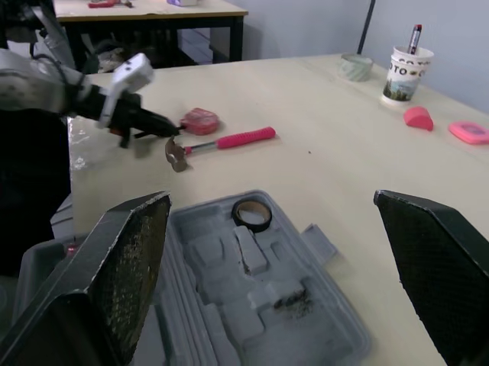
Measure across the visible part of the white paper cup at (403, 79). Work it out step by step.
Actual span ~ 8.0 cm
Opposite edges: (396, 105), (408, 64)
Apparent span = sqrt((408 - 396)**2 + (105 - 64)**2) = 43 px
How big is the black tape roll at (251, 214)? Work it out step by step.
Actual span ~ 4.4 cm
Opposite edges: (233, 206), (270, 222)
Apparent span = sqrt((270 - 233)**2 + (222 - 206)**2) = 40 px
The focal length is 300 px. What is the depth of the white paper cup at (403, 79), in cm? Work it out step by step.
Depth = focal length * actual span / apparent span = 300 * 8.0 / 43 = 55.8 cm
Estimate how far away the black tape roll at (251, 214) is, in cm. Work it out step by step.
Depth = focal length * actual span / apparent span = 300 * 4.4 / 40 = 33.0 cm
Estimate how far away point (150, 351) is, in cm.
21.8
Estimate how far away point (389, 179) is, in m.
0.41
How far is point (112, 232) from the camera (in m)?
0.07
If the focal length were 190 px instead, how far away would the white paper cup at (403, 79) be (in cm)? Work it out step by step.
Depth = focal length * actual span / apparent span = 190 * 8.0 / 43 = 35.3 cm
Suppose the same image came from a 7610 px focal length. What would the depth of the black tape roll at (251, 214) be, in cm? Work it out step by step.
Depth = focal length * actual span / apparent span = 7610 * 4.4 / 40 = 837.1 cm
